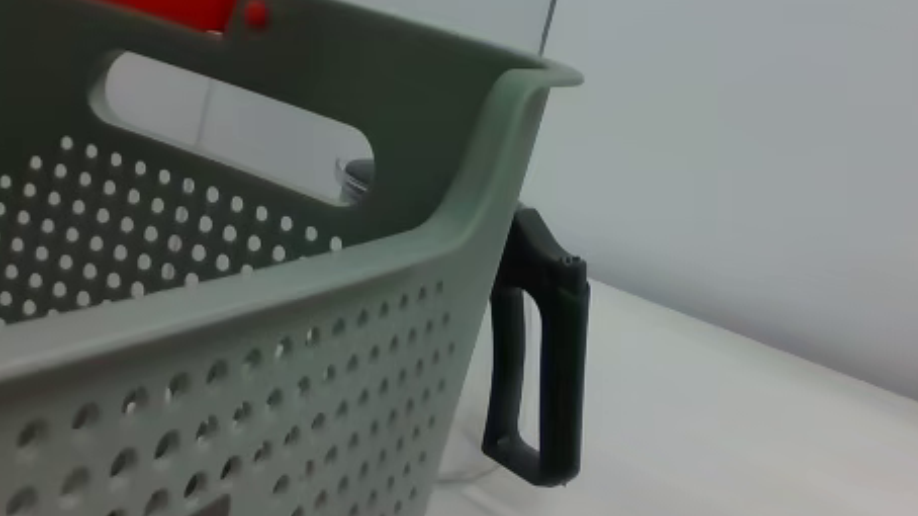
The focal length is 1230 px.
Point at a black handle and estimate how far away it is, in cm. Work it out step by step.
Location: (536, 270)
Edges: (530, 482), (545, 223)
Size in the image = √((545 − 530)² + (482 − 223)²) = 259 px
Physical size ≈ 10.5 cm
Distance from the camera = focal length × physical size / size in the image = 1230 × 10.5 / 259 = 49.9 cm
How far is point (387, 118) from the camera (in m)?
0.382
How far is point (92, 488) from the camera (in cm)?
18.6
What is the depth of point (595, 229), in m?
0.949
